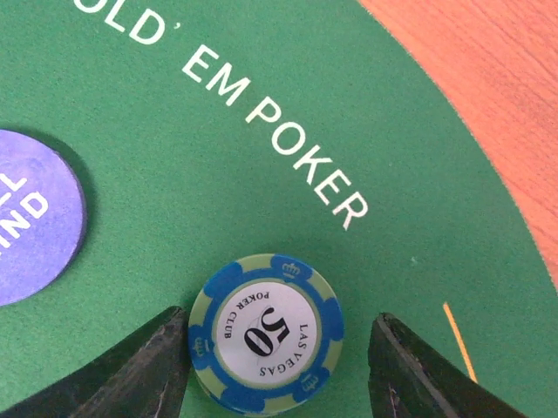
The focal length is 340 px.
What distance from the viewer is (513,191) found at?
0.113 meters

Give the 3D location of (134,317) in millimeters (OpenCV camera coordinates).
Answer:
(-40, 31, 95)

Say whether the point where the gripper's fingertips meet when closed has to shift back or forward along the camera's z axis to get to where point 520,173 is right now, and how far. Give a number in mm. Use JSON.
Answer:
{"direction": "forward", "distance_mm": 18}

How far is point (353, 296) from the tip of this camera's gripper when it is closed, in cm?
2.3

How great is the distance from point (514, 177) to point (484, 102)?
0.089ft

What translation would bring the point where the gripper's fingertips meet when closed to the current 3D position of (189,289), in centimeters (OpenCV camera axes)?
(-2.7, -0.9, 0.1)

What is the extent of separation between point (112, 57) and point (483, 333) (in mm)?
141

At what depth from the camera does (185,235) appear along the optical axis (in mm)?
98

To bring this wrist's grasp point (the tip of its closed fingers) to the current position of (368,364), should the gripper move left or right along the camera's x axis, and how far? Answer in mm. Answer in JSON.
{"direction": "right", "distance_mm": 26}

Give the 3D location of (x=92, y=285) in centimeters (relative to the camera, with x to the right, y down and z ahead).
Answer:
(-5.2, 2.2, 9.4)

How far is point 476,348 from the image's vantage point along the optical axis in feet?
0.349

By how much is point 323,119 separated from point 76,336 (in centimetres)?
9.4

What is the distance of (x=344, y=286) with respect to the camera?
10.3 cm

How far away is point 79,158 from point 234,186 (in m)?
0.044

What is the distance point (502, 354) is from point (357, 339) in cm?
4.8

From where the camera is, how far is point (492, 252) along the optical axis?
0.109m

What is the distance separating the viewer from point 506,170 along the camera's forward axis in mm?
113

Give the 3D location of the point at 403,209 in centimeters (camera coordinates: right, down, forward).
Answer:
(3.9, 0.1, 10.6)

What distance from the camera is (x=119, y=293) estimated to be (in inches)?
3.73

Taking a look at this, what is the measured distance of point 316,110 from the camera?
0.104 metres

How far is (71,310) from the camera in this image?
9.3cm

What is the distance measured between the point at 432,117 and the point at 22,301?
13.2 centimetres
